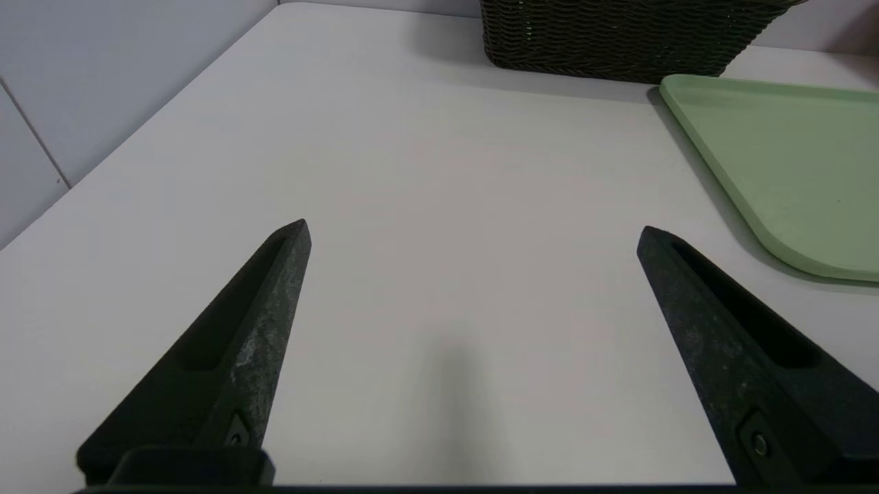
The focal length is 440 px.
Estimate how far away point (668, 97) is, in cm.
39.6
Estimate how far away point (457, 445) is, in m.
0.174
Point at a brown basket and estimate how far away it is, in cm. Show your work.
Position in the image: (627, 40)
Edges: (484, 41), (750, 41)
Span in pixels = 750 - 484 = 266 px
Physical span ≈ 24.0 cm
Depth = focal length · physical span / span in pixels = 440 · 24.0 / 266 = 39.7 cm
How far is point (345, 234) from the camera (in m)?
0.256
